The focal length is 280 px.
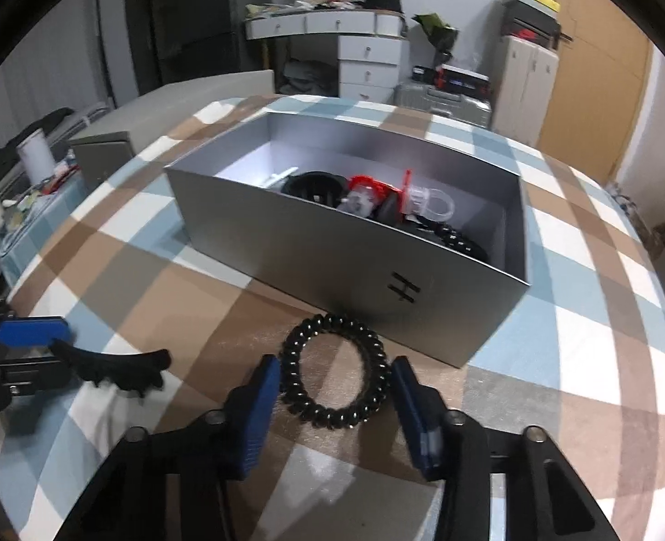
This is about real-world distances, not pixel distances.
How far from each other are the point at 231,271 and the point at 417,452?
14.0 centimetres

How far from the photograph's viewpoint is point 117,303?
0.147 metres

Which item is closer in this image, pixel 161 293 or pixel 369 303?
pixel 369 303

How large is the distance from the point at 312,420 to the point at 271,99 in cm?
49.3

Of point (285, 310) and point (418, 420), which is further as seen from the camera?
point (285, 310)

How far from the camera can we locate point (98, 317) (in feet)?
0.457

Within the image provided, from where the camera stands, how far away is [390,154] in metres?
0.169

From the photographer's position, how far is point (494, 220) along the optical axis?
15.3cm

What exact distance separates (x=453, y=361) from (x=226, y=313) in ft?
0.390

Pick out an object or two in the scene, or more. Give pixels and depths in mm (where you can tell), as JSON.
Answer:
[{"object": "grey box", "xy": [328, 250], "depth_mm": 113}, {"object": "black spiral hair tie", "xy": [331, 373]}]

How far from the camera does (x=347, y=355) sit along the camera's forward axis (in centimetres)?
12.9

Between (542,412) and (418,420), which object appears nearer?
(418,420)

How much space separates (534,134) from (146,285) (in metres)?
1.701

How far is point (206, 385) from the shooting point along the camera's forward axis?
11.7 cm

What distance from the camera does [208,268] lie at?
0.548 ft

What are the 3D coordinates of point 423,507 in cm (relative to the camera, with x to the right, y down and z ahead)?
(3.7, 9.5, 8.0)

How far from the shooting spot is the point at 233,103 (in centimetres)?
41.1

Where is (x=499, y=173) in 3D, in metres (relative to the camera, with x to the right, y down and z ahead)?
(0.097, -0.058, 0.138)
